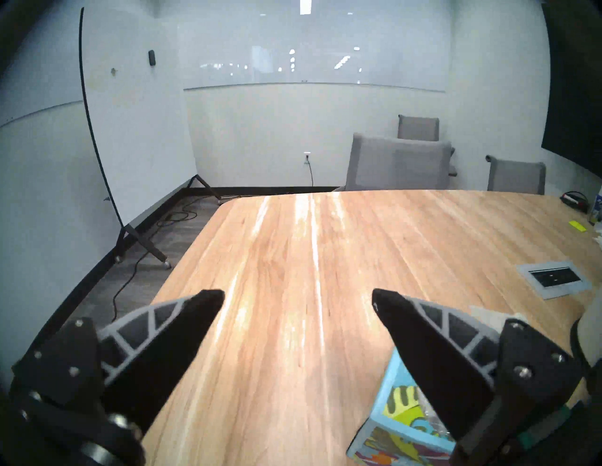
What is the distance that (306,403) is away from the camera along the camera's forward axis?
0.26 meters

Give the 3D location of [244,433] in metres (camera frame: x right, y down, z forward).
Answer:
(-0.064, 0.228, 0.228)

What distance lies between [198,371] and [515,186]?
1.42m

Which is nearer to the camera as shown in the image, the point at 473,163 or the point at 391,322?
the point at 391,322

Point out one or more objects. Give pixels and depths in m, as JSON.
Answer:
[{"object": "box", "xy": [398, 424], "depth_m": 0.135}]

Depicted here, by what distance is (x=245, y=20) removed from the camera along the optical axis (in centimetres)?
186.6

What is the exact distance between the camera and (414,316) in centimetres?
7.8

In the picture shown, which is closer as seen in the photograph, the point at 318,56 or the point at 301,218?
the point at 301,218

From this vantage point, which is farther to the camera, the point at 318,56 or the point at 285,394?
the point at 318,56

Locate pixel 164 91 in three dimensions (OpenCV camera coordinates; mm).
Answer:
(-1174, -1217, 1750)

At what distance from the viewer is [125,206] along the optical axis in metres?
1.48

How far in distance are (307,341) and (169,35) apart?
8.469ft

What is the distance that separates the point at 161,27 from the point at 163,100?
63.6cm

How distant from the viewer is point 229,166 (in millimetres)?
2607

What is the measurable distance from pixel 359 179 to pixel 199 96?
2.12 meters

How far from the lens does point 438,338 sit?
0.07m

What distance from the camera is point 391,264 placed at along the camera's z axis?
486 mm

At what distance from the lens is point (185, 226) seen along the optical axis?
218.3cm
